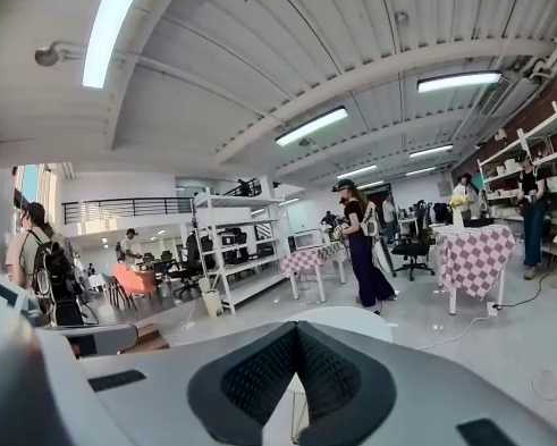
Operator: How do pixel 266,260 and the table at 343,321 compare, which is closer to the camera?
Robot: table at 343,321
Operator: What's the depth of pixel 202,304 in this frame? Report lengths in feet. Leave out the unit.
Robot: 8.4
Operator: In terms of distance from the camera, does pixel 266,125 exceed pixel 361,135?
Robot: No
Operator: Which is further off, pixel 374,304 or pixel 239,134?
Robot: pixel 239,134
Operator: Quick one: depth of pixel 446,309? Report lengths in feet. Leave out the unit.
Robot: 3.5
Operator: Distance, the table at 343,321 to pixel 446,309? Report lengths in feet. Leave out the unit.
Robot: 5.0
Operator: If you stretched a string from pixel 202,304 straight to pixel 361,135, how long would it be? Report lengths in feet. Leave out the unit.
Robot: 14.9
